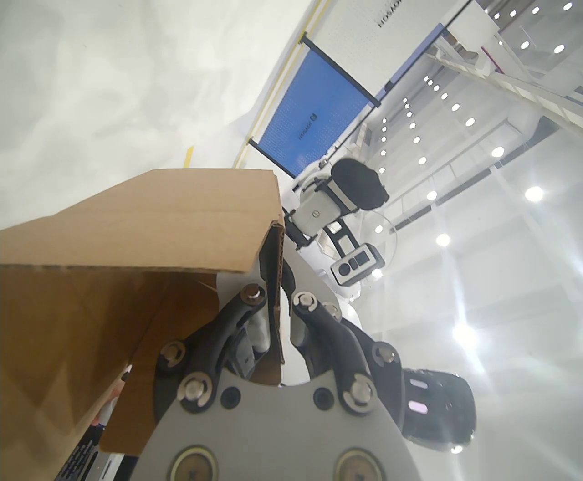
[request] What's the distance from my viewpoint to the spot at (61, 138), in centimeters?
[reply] 19.2 cm
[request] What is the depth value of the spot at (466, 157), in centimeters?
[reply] 494.2 cm
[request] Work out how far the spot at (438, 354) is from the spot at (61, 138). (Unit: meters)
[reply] 5.117 m
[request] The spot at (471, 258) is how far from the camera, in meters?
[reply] 4.165 m
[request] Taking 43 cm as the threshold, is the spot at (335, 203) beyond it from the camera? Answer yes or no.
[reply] no
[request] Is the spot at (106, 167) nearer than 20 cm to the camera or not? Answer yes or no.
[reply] no
